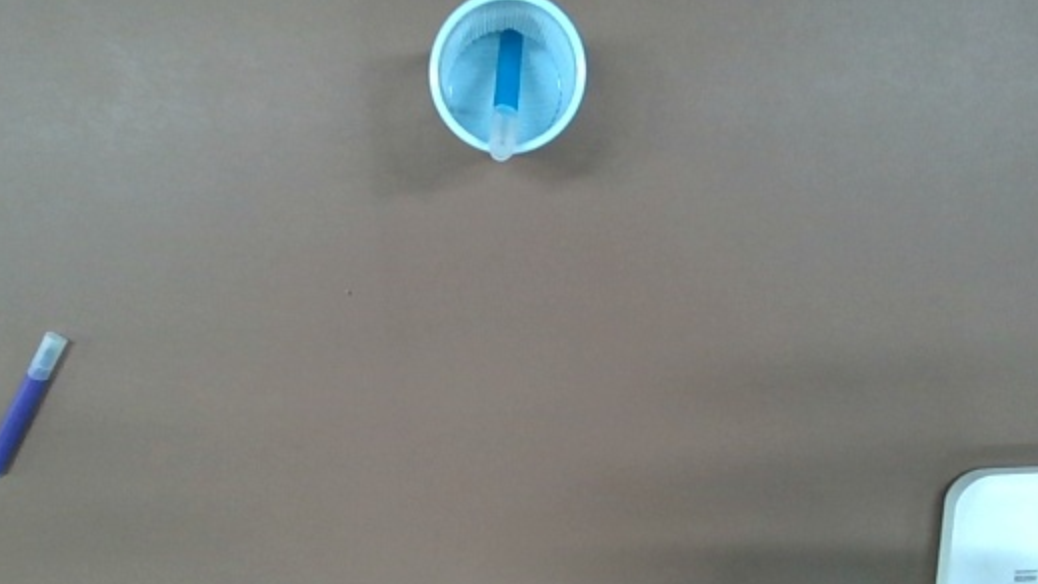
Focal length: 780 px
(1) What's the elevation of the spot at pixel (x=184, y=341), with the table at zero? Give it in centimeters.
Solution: 0 centimetres
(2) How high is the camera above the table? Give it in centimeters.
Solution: 57 centimetres
